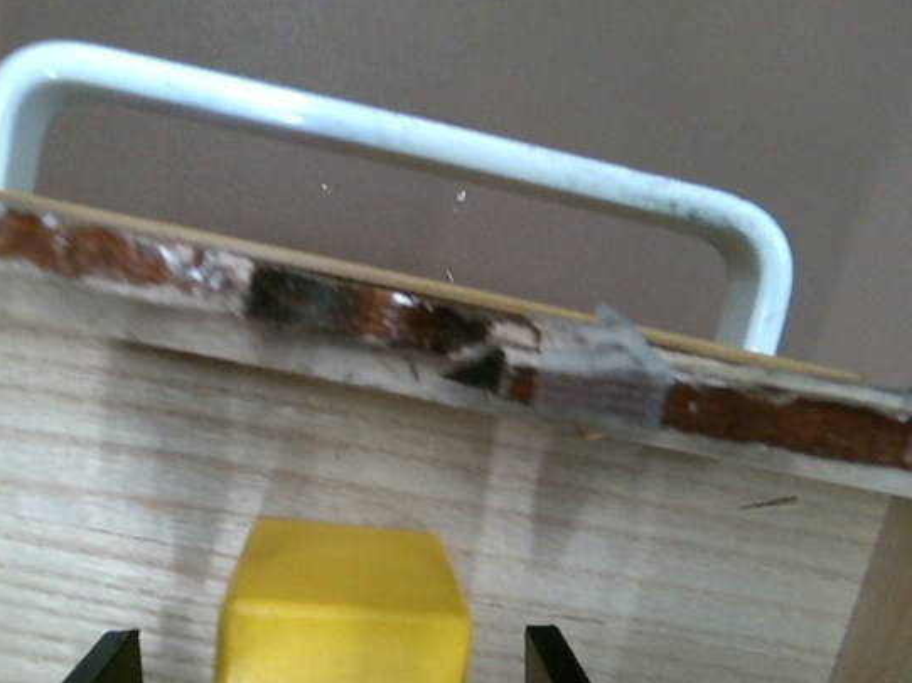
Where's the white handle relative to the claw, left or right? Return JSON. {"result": "left"}
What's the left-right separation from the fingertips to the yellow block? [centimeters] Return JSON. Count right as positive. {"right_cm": 0.4}
